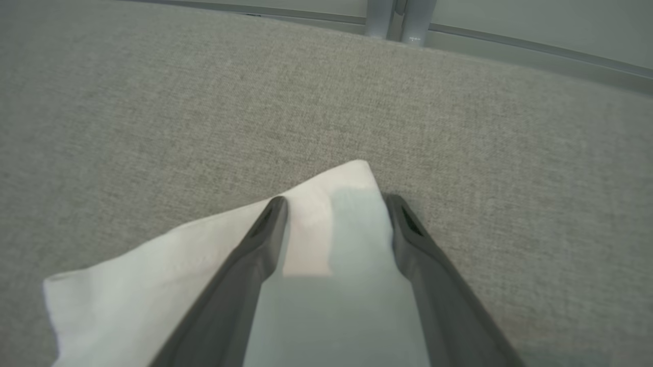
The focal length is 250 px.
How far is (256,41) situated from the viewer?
0.413 ft

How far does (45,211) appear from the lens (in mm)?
102

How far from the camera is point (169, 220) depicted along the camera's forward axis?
0.099 metres

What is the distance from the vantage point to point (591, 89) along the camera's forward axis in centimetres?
10.9

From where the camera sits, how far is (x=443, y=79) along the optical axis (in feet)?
0.372

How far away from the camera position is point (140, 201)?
4.02 inches

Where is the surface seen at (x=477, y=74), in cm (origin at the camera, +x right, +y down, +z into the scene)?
(7.0, -5.1, 11.3)

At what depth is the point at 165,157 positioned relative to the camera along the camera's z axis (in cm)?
10.7

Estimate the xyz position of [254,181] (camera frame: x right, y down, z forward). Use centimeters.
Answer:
(-2.9, -0.1, 10.2)

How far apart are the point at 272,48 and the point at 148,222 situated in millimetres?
97

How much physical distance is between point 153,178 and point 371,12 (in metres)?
0.366

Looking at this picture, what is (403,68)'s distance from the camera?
116mm
